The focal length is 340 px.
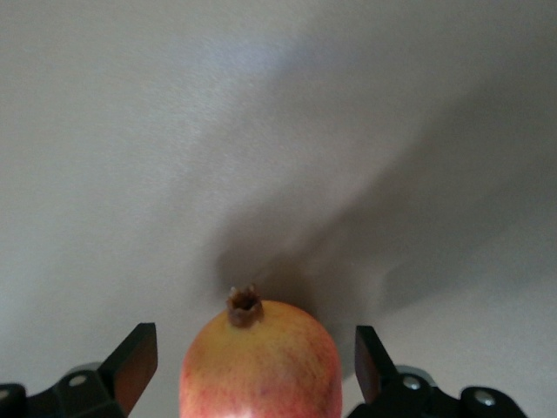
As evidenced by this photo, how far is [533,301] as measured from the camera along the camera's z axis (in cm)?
15.6

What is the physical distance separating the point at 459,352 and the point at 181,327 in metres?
0.152

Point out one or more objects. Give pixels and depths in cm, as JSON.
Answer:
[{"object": "fruit", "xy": [262, 367], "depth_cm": 12.8}]

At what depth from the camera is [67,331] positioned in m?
0.214

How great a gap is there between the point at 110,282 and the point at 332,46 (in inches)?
6.85

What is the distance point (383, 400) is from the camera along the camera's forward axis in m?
0.096

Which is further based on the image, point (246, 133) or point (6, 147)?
point (6, 147)

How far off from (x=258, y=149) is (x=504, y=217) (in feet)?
0.375

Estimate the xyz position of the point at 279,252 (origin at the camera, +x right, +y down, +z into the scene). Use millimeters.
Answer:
(0, 22, 172)

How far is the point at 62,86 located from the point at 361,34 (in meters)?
0.144

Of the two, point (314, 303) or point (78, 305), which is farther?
point (78, 305)

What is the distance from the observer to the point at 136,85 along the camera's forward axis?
0.519ft

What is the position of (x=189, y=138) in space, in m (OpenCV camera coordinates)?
(-0.044, -0.034, 0.162)

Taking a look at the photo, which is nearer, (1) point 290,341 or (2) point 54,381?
(1) point 290,341

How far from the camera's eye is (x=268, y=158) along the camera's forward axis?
0.158 meters

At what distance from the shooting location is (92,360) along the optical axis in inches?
8.58

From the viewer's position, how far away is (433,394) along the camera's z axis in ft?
0.332

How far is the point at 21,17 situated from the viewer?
0.517ft
